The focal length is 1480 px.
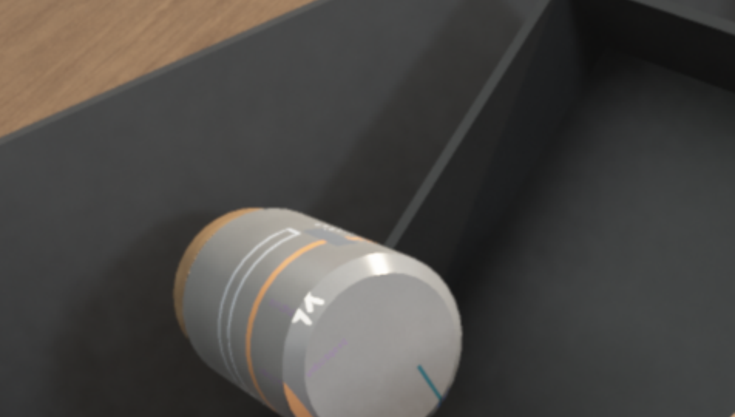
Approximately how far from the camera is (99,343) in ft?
2.23

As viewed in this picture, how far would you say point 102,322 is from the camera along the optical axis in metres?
0.68

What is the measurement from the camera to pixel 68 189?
643 mm

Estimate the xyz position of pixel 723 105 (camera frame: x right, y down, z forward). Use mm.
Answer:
(164, -47, 675)

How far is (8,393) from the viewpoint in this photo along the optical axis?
663mm

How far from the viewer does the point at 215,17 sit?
2.84m

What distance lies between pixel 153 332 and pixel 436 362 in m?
0.18

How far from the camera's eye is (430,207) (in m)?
0.66

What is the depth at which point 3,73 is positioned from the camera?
2.81 m

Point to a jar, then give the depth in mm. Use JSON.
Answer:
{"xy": [320, 325], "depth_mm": 538}

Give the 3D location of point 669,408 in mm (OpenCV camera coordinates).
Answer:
(128, 85, 625)

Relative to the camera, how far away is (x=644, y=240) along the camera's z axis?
66.4 cm
